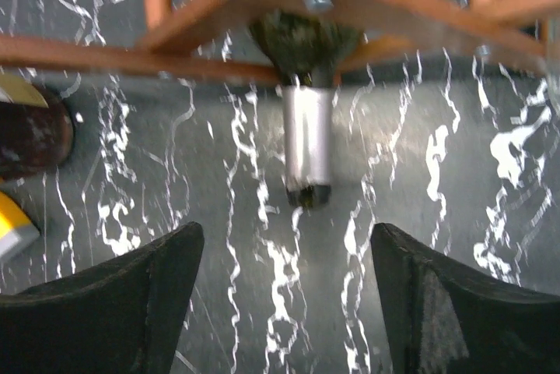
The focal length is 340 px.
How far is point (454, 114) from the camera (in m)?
0.24
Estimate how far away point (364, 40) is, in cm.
18.7
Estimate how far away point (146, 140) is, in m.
0.26
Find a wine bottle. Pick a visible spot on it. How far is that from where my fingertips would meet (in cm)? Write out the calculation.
Where the fingertips would meet: pixel (287, 230), depth ≈ 14.9 cm
Wine bottle: pixel (24, 128), depth ≈ 21.4 cm
Ahead = object depth - fingertip depth = 21.4 - 14.9 = 6.5 cm
Right of the fingertips ≈ -17.3 cm
Down from the fingertips ≈ -5.7 cm
Distance = √(ahead² + right² + down²) = √(6.5² + (-17.3)² + (-5.7)²) = 19.3 cm
